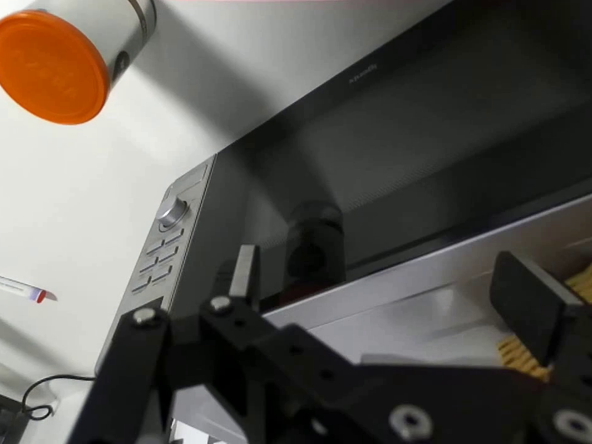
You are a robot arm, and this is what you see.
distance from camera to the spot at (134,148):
47 centimetres.
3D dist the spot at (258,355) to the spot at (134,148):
43 centimetres.
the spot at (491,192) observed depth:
20 centimetres.
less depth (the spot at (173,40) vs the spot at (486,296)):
The spot at (486,296).
